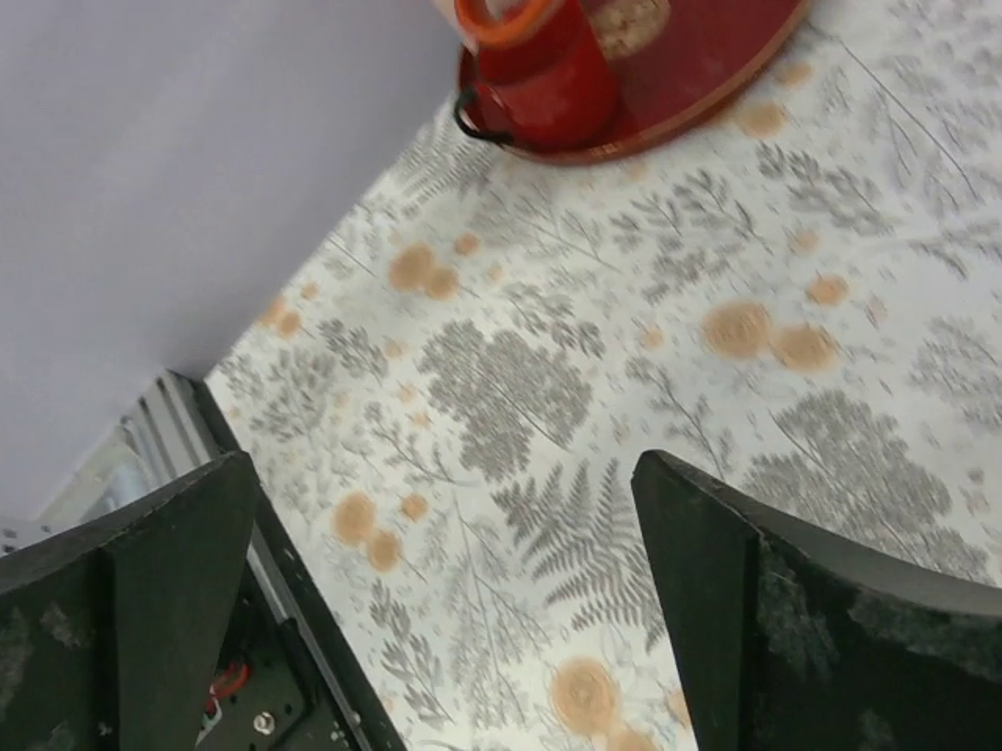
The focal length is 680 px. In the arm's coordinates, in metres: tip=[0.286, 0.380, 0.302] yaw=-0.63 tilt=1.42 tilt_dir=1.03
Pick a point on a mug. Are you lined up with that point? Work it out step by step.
Mug: pixel (545, 93)
Going straight down, the gripper lands at: (722, 642)
Gap right in the picture ≈ -0.030 m
Gap up in the picture ≈ 0.362 m
Picture right, in the arm's axes = (cos(yaw), sin(yaw)) = (cos(-0.63), sin(-0.63)) = (0.808, -0.589)
Picture up, in the arm's axes = (-sin(yaw), cos(yaw)) = (0.589, 0.808)
Move = gap right × picture right + gap up × picture up = -0.030 × (0.808, -0.589) + 0.362 × (0.589, 0.808) = (0.189, 0.310) m
Target = tip + move = (0.286, 0.380) + (0.189, 0.310) = (0.475, 0.690) m
Distance to move = √(0.189² + 0.310²) = 0.363 m
Lined up (within 0.02 m)? 0.363 ≥ 0.02, so no
